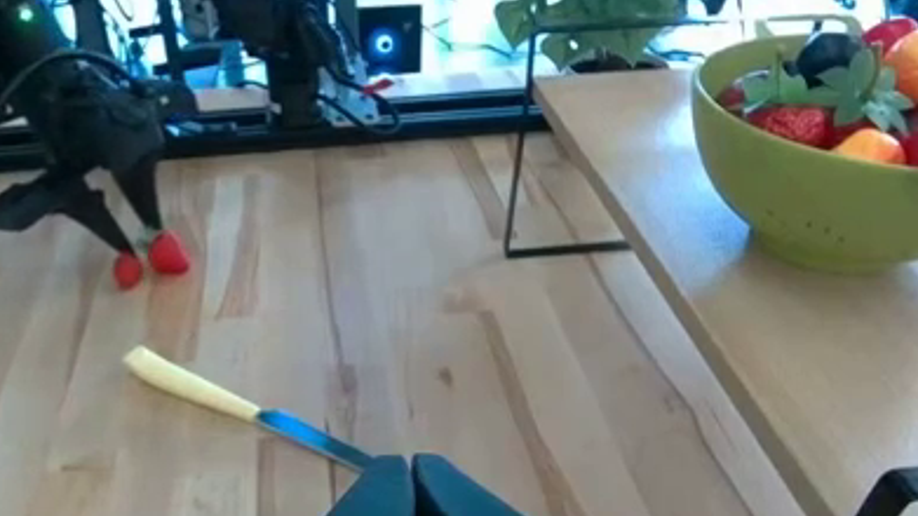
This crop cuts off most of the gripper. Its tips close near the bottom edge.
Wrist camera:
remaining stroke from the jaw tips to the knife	15.1 inches.
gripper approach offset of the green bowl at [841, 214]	7.7 inches.
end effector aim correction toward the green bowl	6.9 inches right, then 0.4 inches up.
